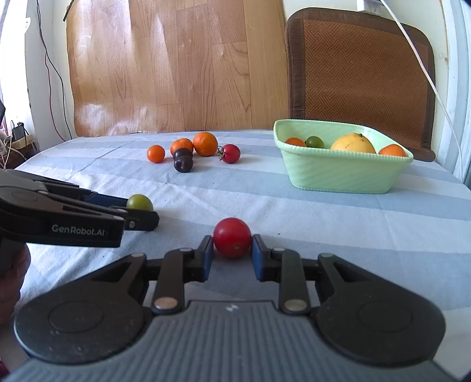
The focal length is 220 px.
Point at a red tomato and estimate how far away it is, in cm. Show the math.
Position in the image: (232, 237)
Opposite edges: (232, 217), (232, 258)
Size in pixels = 258 - 217 = 41 px
Real size ≈ 2.7 cm
Depth = focal length * real size / size in pixels = 220 * 2.7 / 41 = 14.5 cm
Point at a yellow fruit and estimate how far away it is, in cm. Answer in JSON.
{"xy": [352, 143], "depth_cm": 21.6}
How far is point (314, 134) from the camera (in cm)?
34.5
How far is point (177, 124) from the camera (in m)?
0.57
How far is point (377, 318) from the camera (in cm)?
4.2
